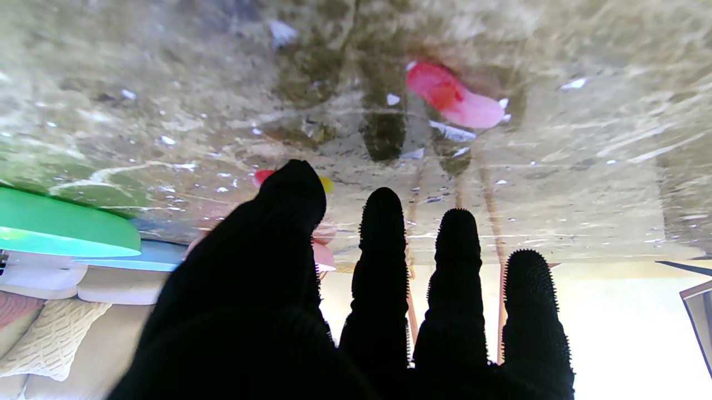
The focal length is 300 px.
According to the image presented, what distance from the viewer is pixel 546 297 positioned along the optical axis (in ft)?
0.361

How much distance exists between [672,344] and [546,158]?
488mm

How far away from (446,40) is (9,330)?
1193mm

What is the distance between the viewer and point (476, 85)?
0.081m

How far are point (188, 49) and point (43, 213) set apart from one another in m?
0.183

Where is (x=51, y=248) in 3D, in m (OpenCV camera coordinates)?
(-0.265, 0.037, 0.256)

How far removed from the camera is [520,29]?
6.4 centimetres

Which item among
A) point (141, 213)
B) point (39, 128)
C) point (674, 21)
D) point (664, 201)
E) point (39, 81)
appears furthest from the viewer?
point (141, 213)

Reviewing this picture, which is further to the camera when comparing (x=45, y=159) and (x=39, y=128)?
(x=45, y=159)

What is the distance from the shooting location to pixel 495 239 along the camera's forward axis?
0.272 metres

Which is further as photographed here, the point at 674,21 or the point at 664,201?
the point at 664,201

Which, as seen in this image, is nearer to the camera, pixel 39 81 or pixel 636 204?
pixel 39 81

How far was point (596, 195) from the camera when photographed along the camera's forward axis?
16.0cm

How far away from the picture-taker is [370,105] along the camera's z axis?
90 millimetres

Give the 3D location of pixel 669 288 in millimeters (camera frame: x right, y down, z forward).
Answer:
(438, 119, 422)

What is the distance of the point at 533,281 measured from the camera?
113mm

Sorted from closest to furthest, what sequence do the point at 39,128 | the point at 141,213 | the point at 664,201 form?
the point at 39,128, the point at 664,201, the point at 141,213

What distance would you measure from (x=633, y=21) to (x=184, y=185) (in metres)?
0.183

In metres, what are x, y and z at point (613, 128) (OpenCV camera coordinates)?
(0.083, -0.025, 0.098)

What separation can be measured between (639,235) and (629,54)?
0.841ft

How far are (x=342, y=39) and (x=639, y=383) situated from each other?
55.4 centimetres

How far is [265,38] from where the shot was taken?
0.222 feet

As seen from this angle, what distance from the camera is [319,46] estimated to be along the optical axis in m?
0.070
